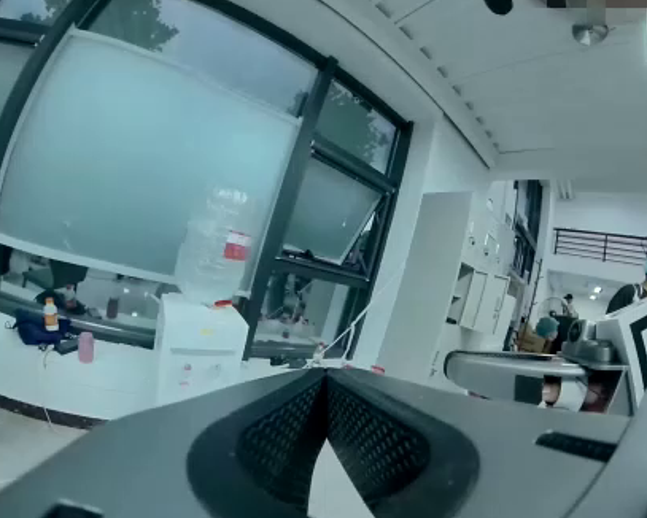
Between the dispenser @ <202, 348> and the point at <291, 285>, how far is it, in inches? Round it.

42

Camera-to-dispenser @ <202, 348> range, in inches? Round it.

30

Can you tell how far the point at <302, 243> is from the camera, in inches? Round it.

67

What distance separates the point at <526, 69> from the camera, in inches? Round it.

43

How far does the camera sit from the point at <180, 394>, in inches? Round it.

29

